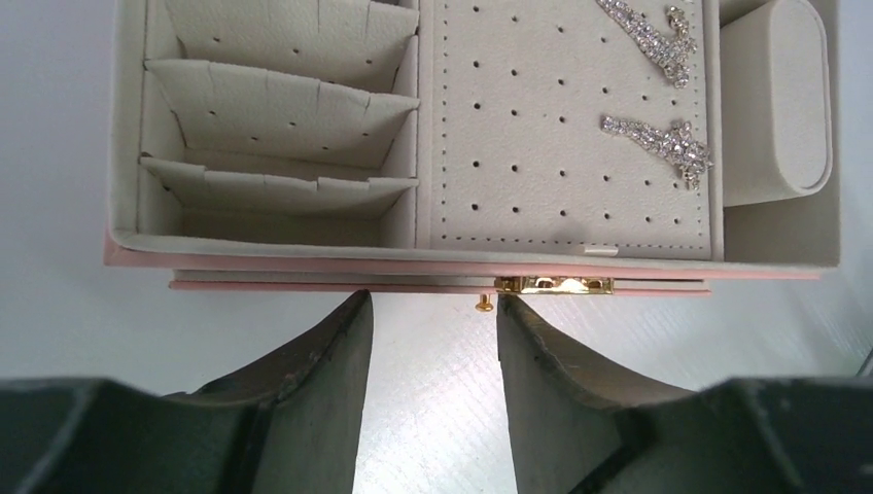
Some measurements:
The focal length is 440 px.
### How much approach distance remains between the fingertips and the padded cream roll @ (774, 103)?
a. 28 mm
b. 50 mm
b.

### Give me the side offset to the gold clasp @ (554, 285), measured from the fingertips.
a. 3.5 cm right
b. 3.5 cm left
a.

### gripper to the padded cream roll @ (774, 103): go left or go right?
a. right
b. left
a.

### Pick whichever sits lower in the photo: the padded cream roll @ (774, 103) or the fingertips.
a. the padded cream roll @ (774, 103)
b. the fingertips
b.

